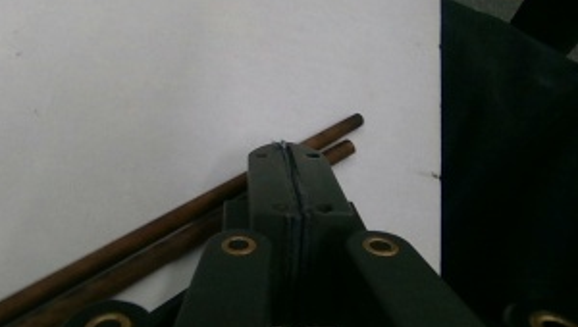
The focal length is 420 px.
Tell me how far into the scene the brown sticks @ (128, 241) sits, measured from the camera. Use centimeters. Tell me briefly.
From where the picture was taken, the brown sticks @ (128, 241) is about 10.2 centimeters away.
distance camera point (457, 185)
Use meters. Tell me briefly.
Point (457, 185) sits 0.237 meters from the camera.
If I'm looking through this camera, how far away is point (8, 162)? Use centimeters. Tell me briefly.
The distance from the camera to point (8, 162) is 10.4 centimeters.
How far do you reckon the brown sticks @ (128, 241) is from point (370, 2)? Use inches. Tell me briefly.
Straight-line distance, the brown sticks @ (128, 241) to point (370, 2): 4.6 inches.
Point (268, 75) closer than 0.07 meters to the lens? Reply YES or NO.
NO
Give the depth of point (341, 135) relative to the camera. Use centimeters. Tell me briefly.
Relative to the camera, point (341, 135) sits at a depth of 12.8 centimeters.
